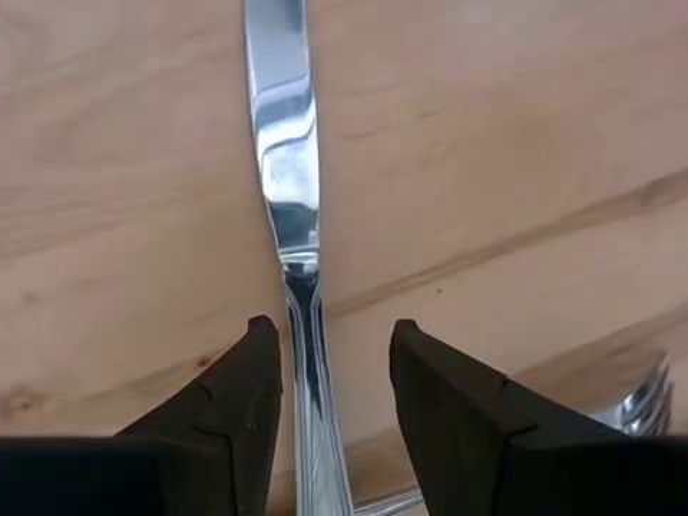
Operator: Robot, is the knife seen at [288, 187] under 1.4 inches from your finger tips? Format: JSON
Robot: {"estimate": false}
